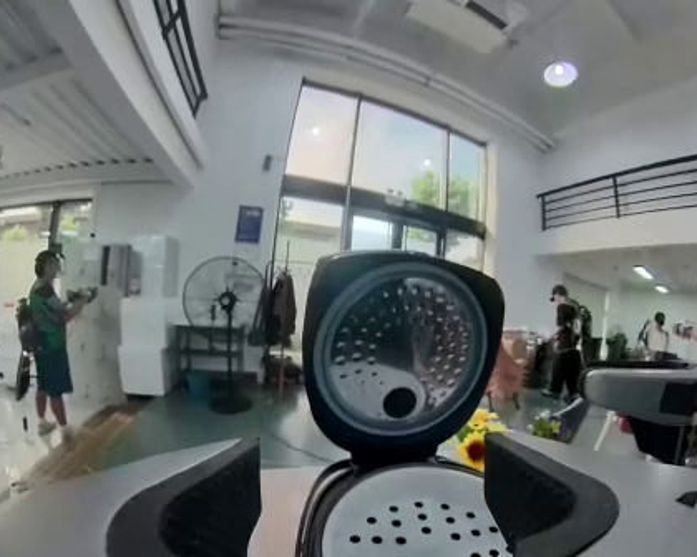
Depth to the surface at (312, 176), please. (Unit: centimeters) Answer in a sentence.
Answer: From the viewpoint of this photo, the surface at (312, 176) is 337.0 cm away.
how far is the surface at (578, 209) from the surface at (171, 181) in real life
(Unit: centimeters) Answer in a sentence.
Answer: distance from the surface at (171, 181) to the surface at (578, 209) is roughly 599.2 cm
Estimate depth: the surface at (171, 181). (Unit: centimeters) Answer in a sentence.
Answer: The distance from the camera to the surface at (171, 181) is 257.4 cm.
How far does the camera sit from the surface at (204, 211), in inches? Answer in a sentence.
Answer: In this image, the depth of the surface at (204, 211) is roughly 109.5 in.
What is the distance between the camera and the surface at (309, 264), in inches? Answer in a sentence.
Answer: The camera sees the surface at (309, 264) at a depth of 126.9 in.
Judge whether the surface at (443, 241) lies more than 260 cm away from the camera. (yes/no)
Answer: Yes.
